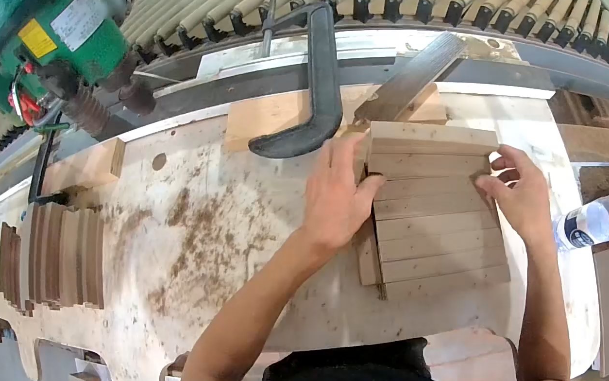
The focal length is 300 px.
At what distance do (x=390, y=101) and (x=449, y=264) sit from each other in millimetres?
264

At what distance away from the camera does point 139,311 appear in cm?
44.4

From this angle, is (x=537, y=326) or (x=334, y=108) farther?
(x=334, y=108)

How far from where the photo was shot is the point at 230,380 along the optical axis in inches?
12.15

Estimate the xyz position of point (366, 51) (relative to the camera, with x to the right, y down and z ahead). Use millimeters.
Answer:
(101, -261, 506)

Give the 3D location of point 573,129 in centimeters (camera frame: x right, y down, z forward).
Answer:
(85.8, -24.1, 67.4)

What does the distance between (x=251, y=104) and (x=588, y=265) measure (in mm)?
673

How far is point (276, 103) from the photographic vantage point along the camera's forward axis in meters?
0.488

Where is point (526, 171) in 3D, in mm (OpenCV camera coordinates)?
(267, -31, 292)

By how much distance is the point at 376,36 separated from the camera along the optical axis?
597mm

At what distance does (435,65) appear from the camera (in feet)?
1.569

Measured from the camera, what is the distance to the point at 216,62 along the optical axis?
0.630 meters

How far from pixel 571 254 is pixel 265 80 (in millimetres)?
628

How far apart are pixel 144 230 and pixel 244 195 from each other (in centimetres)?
20.9

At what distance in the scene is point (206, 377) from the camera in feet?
0.947

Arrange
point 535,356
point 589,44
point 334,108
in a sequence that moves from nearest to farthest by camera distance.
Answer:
1. point 535,356
2. point 334,108
3. point 589,44

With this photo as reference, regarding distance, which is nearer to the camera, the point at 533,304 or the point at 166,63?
the point at 533,304

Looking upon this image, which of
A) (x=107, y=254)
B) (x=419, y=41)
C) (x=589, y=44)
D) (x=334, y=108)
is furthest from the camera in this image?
(x=589, y=44)

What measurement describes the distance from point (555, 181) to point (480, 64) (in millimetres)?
268

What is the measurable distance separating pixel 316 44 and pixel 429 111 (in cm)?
22.8

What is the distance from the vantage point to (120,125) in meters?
0.565

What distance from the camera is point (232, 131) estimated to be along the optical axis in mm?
500

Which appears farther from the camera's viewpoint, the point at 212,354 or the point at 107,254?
the point at 107,254
